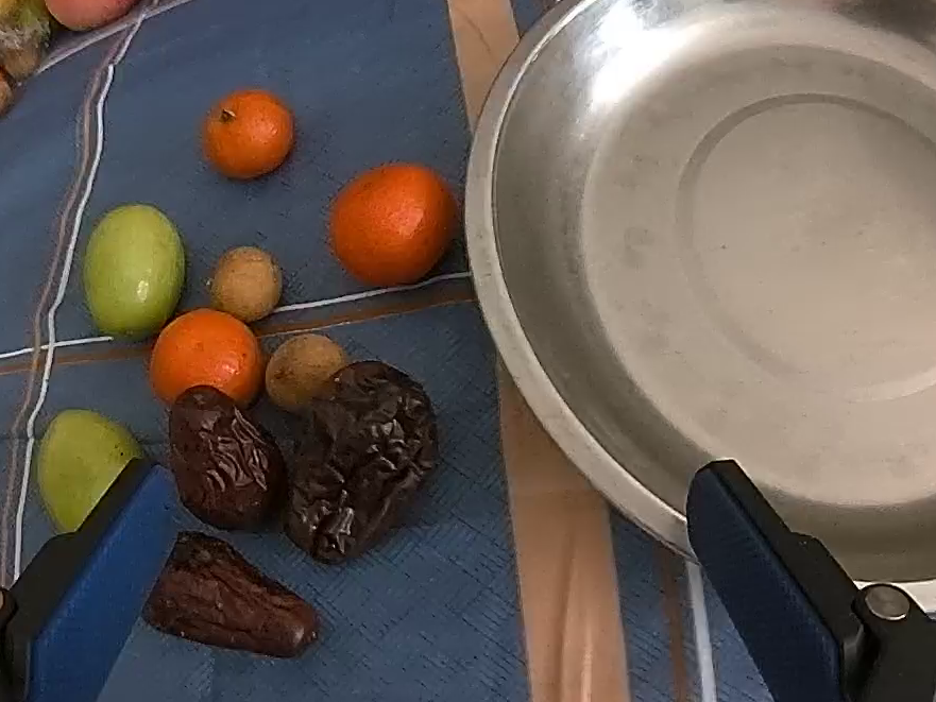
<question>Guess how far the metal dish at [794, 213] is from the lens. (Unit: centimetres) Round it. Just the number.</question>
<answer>18</answer>
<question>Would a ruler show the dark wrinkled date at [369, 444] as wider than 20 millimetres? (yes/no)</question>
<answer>yes</answer>
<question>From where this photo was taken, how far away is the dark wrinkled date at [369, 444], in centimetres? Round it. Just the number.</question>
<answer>16</answer>
